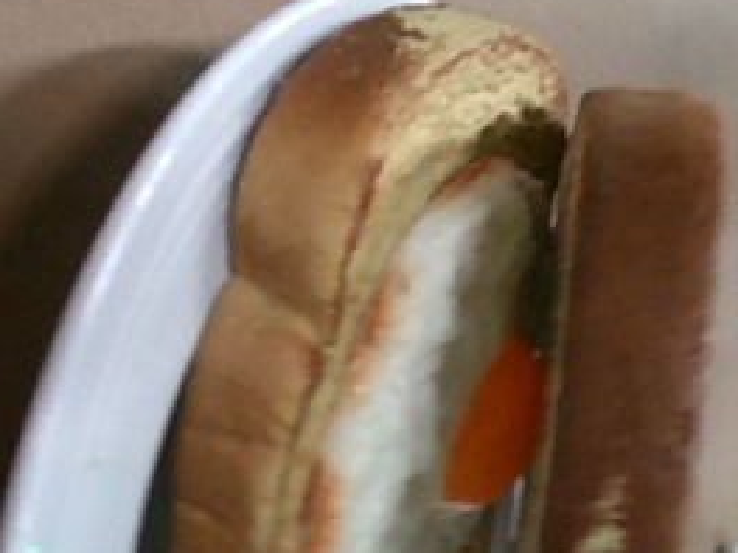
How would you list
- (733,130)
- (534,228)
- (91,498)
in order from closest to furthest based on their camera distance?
1. (91,498)
2. (534,228)
3. (733,130)

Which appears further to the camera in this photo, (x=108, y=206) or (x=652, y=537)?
(x=108, y=206)

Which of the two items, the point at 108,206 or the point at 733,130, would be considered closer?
the point at 108,206

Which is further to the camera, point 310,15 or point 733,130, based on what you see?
point 733,130

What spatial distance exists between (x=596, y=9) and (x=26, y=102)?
30.4cm

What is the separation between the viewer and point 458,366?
0.592 feet

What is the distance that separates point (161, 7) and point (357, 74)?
0.049 meters

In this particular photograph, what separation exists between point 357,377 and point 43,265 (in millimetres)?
51

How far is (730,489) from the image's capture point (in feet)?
2.692

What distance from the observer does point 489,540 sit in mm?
231

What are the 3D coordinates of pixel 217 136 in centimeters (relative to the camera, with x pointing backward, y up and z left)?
(-14.8, 1.9, 2.0)

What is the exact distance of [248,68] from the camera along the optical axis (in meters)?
0.152

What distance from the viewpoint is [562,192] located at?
7.11 inches

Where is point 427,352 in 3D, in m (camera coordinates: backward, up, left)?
(-0.173, -0.012, -0.009)

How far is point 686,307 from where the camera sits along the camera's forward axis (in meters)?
0.149

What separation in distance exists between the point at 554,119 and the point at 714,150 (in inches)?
1.91

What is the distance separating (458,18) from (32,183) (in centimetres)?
7.3

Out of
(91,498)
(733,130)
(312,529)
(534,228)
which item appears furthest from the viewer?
(733,130)

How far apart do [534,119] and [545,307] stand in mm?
34

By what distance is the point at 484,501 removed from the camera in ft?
0.645

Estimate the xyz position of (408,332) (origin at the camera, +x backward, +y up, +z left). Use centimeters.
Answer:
(-16.8, -0.9, -0.6)

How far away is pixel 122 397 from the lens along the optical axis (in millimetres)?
135

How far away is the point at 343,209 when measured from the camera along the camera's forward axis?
0.496 feet
